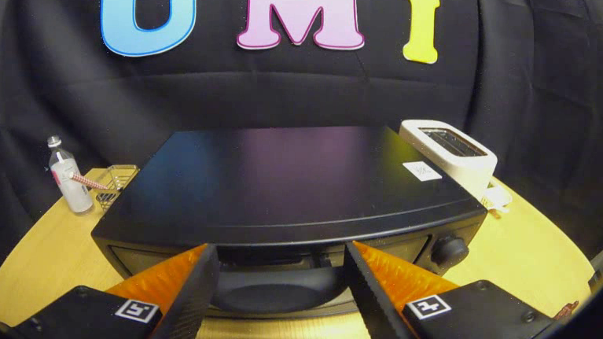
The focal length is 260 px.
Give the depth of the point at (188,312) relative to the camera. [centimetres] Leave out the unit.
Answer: 8.2
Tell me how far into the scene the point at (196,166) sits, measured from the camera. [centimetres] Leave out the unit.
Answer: 23.8
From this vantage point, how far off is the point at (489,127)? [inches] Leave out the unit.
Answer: 33.6
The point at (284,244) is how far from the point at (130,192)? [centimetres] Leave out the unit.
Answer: 14.4
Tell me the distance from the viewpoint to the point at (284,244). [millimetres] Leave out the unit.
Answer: 156
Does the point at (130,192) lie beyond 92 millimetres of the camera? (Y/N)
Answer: Y
